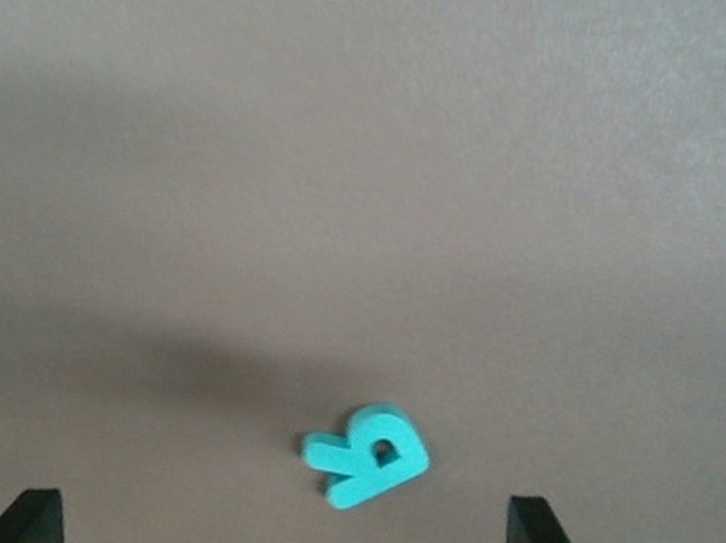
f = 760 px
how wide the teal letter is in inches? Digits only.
1.3
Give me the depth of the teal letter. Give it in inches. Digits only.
9.3
